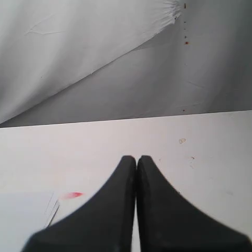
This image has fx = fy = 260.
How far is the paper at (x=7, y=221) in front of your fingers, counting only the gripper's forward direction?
21.2 centimetres.
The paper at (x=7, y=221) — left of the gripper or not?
Yes.
